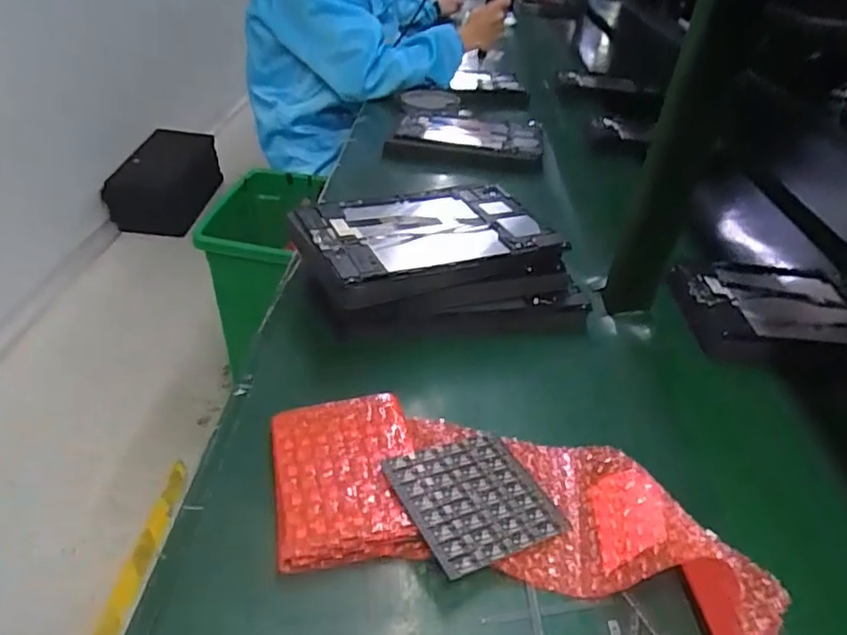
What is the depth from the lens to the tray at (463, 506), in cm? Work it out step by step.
Opposite edges: (440, 444), (507, 558)
Physical size across the line of sight: about 9.3 cm
Apparent size = sqrt((507 - 440)^2 + (558 - 444)^2) = 132 px
Focal length: about 580 px
Distance = focal length * physical size / apparent size = 580 * 9.3 / 132 = 40.9 cm
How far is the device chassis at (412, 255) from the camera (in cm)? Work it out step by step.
Opposite edges: (308, 266), (561, 236)
Physical size across the line of sight: about 26.2 cm
Apparent size = sqrt((561 - 308)^2 + (266 - 236)^2) = 255 px
Distance = focal length * physical size / apparent size = 580 * 26.2 / 255 = 59.6 cm
